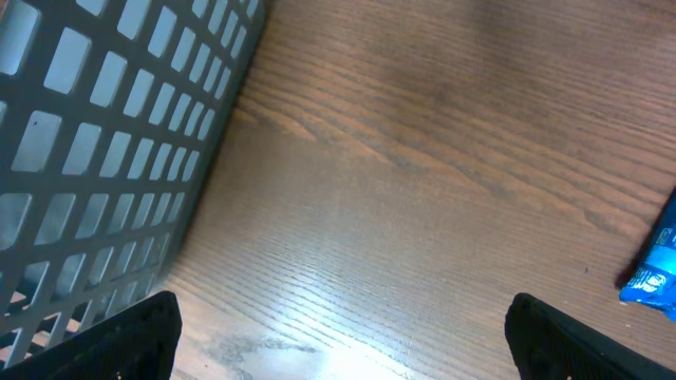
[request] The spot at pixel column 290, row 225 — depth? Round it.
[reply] 0.32m
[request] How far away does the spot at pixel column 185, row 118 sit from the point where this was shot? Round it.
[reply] 0.27m
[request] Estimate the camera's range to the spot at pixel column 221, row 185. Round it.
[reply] 0.33m
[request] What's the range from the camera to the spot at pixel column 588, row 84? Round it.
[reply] 0.29m
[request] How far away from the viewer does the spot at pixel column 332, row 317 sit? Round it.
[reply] 0.31m
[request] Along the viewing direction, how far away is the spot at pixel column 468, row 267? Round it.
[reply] 0.30m
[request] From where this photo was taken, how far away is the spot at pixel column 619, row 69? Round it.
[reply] 0.29m
